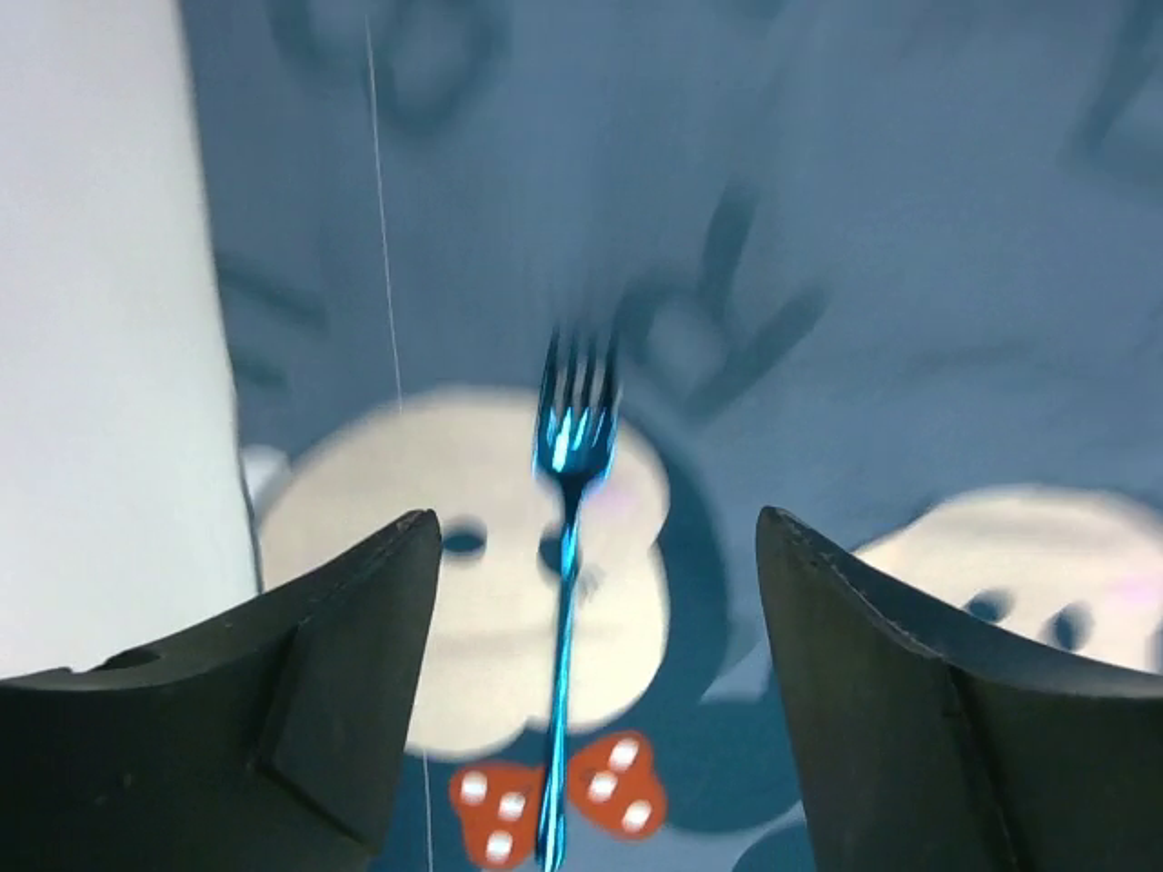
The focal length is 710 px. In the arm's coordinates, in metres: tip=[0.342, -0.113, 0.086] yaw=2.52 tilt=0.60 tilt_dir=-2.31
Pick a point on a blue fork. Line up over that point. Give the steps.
Blue fork: pixel (578, 400)
Where the gripper would land: (579, 437)
Error right in the image: about 0.000 m
Error up in the image: about 0.012 m
Image right, in the arm's axes = (cos(yaw), sin(yaw)) = (cos(2.52), sin(2.52)) = (-0.813, 0.582)
Image up, in the arm's axes = (-sin(yaw), cos(yaw)) = (-0.582, -0.813)
Move = error right * image right + error up * image up = 0.000 * (-0.813, 0.582) + 0.012 * (-0.582, -0.813) = (-0.007, -0.010) m
Goal = tip + move = (0.342, -0.113) + (-0.007, -0.010) = (0.335, -0.123) m
Distance to move = sqrt((-0.007)^2 + (-0.010)^2) = 0.012 m
Lined up to begin with (within 0.02 m)? 0.012 < 0.02, so yes
